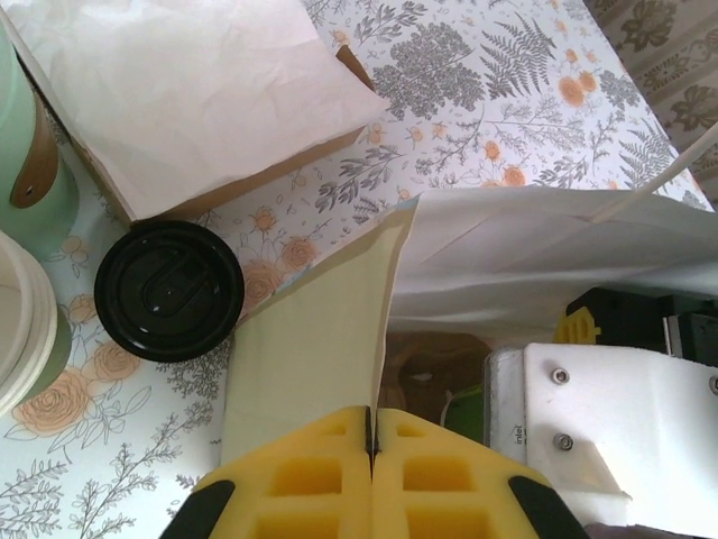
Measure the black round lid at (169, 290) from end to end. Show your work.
True span ≈ 9.0 cm
Edges: (169, 221), (169, 362)
Span in pixels = 362 - 221 = 141 px
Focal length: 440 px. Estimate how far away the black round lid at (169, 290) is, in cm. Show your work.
Depth = focal length * true span / span in pixels = 440 * 9.0 / 141 = 28.1 cm
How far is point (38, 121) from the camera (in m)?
0.207
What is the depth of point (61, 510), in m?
0.258
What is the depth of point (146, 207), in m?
0.260
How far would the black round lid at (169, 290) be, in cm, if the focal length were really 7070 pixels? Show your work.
Depth = focal length * true span / span in pixels = 7070 * 9.0 / 141 = 451.3 cm
